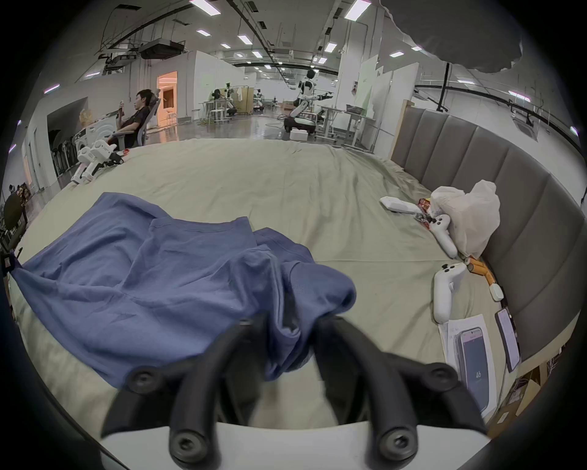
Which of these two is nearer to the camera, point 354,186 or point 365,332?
point 365,332

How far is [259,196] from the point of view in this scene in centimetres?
36.7

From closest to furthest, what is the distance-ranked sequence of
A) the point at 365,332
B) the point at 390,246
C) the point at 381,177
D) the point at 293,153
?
the point at 365,332 < the point at 390,246 < the point at 381,177 < the point at 293,153

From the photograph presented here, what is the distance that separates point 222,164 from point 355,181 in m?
0.416

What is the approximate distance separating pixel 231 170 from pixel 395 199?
1.509 feet

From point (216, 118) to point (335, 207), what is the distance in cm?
556.9

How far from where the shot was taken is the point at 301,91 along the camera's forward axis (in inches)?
113.40

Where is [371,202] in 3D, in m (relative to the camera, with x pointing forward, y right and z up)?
(0.408, 0.198, 0.083)

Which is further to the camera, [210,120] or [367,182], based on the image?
[210,120]

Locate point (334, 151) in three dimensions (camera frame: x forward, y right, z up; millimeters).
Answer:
(747, 192, 396)

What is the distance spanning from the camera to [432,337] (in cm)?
16.9

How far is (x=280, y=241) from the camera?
252 mm

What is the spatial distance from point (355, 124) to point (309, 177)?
13.017 ft

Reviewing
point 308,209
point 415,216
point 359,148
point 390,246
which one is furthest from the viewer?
point 359,148

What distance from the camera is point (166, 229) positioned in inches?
8.58

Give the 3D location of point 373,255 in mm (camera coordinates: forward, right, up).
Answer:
(276, 135, -34)

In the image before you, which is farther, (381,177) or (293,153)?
(293,153)

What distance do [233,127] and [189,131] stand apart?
124.4cm

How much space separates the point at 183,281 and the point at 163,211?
0.171 m

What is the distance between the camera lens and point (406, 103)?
24.61 inches

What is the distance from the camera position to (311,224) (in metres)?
0.315

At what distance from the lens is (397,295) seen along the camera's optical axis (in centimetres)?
22.1

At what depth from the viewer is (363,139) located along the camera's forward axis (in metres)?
3.378
